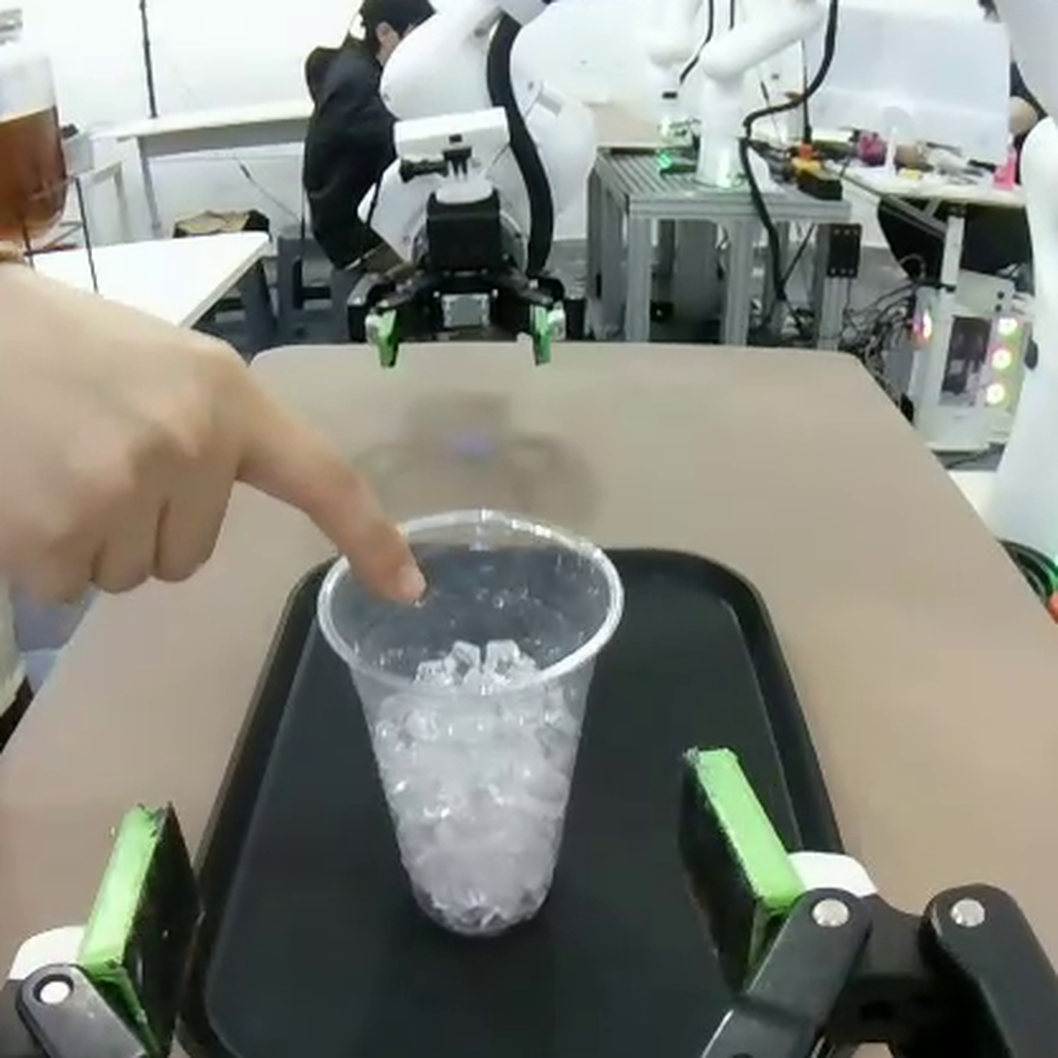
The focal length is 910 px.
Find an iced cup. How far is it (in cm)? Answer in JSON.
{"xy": [485, 787], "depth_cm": 27.9}
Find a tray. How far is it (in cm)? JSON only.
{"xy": [326, 995], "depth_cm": 31.7}
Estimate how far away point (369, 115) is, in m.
2.004
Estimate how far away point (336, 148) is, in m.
2.099
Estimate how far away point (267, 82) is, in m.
3.582
